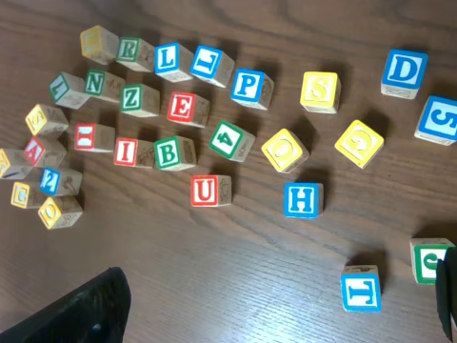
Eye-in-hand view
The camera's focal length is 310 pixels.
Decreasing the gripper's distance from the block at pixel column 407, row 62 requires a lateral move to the right.
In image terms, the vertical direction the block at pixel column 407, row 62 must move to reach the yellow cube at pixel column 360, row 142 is down.
